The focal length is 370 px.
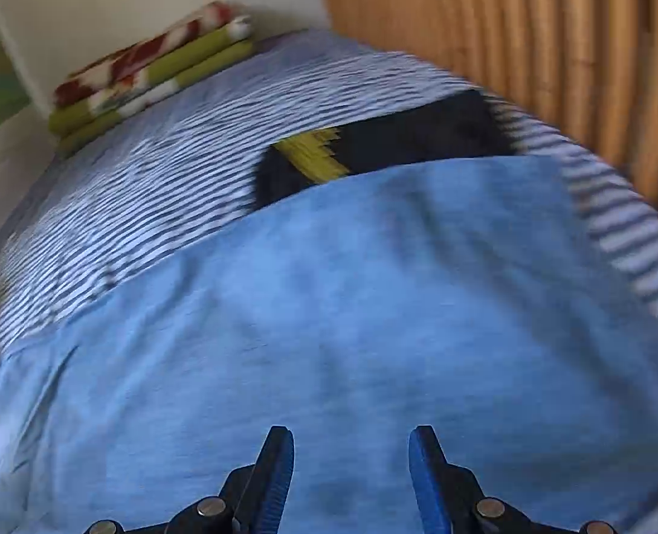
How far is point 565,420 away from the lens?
132mm

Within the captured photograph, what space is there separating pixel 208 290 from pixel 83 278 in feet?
0.742

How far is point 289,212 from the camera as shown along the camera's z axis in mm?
294

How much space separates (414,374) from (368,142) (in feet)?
0.875

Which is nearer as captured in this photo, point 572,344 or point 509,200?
point 572,344

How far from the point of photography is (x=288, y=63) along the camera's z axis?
843mm

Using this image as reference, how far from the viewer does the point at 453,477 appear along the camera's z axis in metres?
0.078

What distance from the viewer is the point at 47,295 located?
40.3 cm

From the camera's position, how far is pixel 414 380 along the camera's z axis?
0.177 metres

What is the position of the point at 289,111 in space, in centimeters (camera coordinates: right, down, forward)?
(-6.0, -23.6, 52.7)

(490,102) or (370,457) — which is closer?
(370,457)

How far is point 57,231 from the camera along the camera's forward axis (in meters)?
0.562

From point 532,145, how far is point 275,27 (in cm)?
152.4

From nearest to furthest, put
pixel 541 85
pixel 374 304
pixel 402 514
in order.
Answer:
pixel 402 514
pixel 374 304
pixel 541 85

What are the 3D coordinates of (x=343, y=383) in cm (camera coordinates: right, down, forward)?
(0.8, 6.2, 19.1)

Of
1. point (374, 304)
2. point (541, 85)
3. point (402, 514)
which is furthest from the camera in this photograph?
point (541, 85)

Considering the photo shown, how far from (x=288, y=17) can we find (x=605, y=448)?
1776 mm

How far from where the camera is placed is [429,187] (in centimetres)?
27.6

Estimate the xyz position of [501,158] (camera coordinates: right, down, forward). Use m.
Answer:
(0.140, -0.096, 0.281)

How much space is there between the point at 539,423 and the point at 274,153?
376 mm

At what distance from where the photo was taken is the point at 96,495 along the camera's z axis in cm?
18.4

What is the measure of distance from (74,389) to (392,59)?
0.696 metres

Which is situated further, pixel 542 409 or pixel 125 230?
pixel 125 230
